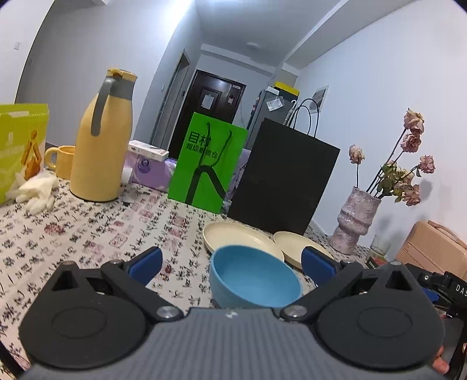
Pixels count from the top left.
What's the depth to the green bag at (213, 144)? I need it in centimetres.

65.4cm

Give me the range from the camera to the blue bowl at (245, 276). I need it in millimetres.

386mm

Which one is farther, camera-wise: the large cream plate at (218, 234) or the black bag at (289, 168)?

the black bag

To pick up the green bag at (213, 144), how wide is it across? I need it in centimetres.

17.6cm

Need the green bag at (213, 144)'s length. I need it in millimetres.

281mm

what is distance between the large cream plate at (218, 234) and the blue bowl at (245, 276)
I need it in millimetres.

199mm

